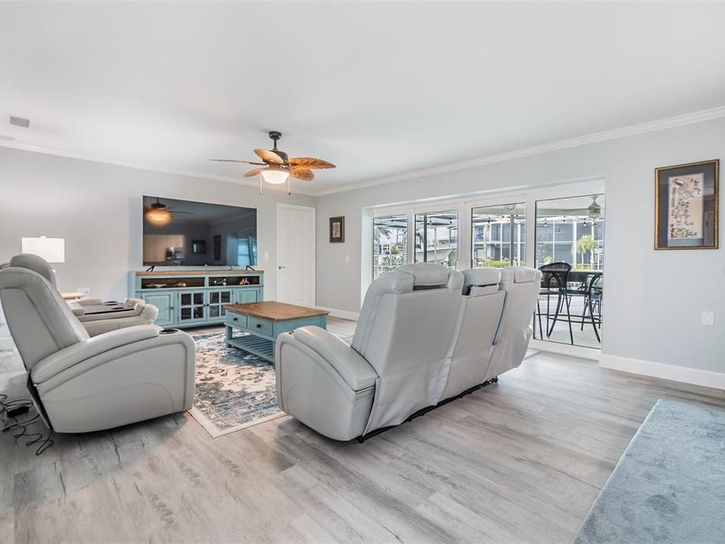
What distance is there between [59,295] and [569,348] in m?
4.69

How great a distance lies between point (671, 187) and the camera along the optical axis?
3.49 meters

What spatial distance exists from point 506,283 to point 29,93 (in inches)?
158

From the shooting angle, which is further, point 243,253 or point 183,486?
point 243,253

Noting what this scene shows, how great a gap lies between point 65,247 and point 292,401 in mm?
4094

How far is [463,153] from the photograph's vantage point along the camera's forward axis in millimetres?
4639

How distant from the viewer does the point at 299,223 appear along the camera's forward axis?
23.5 feet

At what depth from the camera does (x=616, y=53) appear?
93.5 inches

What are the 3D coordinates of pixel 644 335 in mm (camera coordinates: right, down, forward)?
(2692, 604, 3663)

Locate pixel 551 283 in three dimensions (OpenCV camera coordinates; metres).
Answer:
(2.24, 0.14, 4.55)

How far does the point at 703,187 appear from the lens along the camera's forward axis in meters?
3.33

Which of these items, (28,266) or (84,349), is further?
(28,266)

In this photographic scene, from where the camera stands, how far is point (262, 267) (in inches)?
259

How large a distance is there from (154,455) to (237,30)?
239cm

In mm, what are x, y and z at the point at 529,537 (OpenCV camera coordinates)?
(638, 1015, 1467)

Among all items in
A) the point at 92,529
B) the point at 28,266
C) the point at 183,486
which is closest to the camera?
the point at 92,529

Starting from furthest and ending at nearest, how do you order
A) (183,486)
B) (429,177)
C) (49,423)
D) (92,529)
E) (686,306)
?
1. (429,177)
2. (686,306)
3. (49,423)
4. (183,486)
5. (92,529)

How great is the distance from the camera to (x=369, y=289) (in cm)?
199

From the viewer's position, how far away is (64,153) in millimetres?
4637

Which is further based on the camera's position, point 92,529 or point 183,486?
point 183,486

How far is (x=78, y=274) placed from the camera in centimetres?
480

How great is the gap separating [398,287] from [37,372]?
1924 millimetres

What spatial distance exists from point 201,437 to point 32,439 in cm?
93
